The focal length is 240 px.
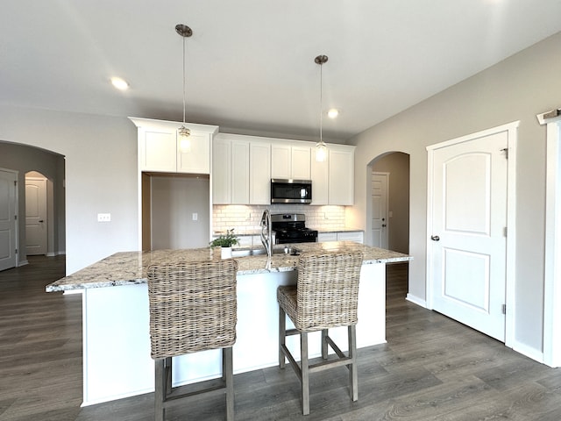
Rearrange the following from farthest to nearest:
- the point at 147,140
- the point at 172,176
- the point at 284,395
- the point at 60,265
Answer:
1. the point at 60,265
2. the point at 172,176
3. the point at 147,140
4. the point at 284,395

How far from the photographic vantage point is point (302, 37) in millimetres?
2010

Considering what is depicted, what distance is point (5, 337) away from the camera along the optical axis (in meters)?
2.44

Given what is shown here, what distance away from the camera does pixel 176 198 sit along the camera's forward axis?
423cm

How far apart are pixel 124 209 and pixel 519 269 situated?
4902mm

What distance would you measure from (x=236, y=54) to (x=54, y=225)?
7.67 m

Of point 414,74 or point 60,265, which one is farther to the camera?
point 60,265

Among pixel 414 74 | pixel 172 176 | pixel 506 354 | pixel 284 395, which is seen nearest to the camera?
pixel 284 395

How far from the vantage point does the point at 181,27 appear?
6.22 feet

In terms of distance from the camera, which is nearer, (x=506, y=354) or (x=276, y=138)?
(x=506, y=354)

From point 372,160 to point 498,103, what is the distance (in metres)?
1.95

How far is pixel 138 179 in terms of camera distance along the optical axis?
10.9ft

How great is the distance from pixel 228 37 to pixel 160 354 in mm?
2327

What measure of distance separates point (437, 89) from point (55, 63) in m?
4.09

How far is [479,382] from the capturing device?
1811 mm

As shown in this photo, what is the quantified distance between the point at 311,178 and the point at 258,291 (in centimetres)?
288

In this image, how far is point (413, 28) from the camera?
1.92 m

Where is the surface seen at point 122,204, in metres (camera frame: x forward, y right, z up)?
(3.79, -2.46, 0.09)

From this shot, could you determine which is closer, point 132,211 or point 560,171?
point 560,171

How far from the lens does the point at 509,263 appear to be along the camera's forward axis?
2.28m

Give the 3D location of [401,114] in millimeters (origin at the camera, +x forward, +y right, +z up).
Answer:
(3564, 1762, 1403)

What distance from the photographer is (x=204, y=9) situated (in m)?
1.72

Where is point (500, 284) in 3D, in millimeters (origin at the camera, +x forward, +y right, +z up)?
(2373, 2146, -721)
